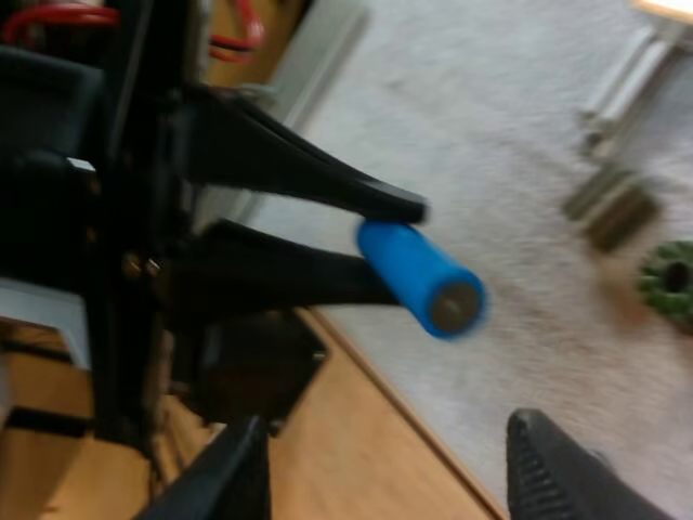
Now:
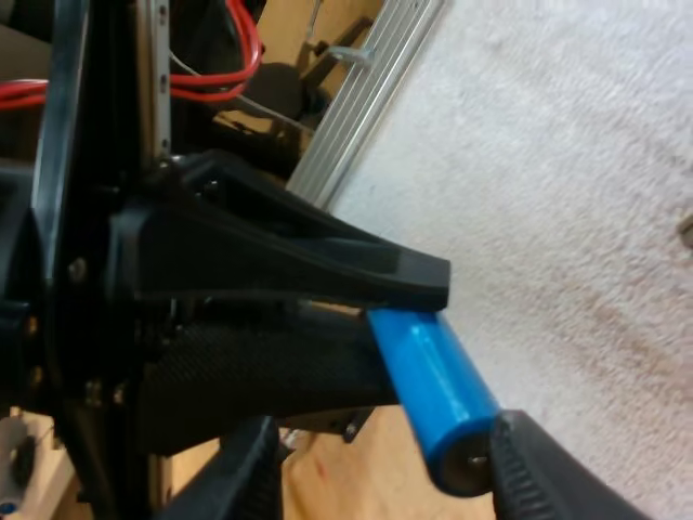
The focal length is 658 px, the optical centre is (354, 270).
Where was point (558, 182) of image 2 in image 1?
[457, 190]
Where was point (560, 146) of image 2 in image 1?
[457, 161]
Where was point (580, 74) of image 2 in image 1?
[469, 104]
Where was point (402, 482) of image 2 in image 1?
[332, 464]
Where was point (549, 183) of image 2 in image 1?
[450, 191]
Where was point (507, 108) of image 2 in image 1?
[408, 134]
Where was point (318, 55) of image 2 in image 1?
hidden
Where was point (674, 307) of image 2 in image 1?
[559, 276]
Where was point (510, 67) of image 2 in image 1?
[408, 101]
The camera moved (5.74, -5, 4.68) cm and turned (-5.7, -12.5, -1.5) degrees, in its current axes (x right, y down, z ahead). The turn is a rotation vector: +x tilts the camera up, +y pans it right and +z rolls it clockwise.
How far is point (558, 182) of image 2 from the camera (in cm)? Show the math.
Same point in image 1: (457, 190)
Lens distortion: small
With the camera's turn undone = (457, 190) rotated by (5.7, 12.5, 1.5) degrees = (618, 120)
Parallax in y = 120 - 182 = -62 px
Pixels from centre = 120 - 270 = -150 px
Depth = (focal length × move down - pixels from centre × move ahead) / parallax = (658 × (-5) - (-150) × 4.68) / (-62) = (-3290 - (-702)) / (-62) = -2588 / (-62) = 41.7 cm
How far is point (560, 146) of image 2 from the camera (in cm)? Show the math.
Same point in image 1: (457, 161)
Lens distortion: small
With the camera's turn undone = (457, 161) rotated by (5.7, 12.5, 1.5) degrees = (620, 88)
Parallax in x = 620 - 560 = 60 px
Pixels from centre = 620 - 354 = 266 px
Depth = (focal length × move right - pixels from centre × move ahead) / parallax = (658 × 5.74 - 266 × 4.68) / 60 = (3776.92 - 1244.88) / 60 = 2532.04 / 60 = 42.2 cm
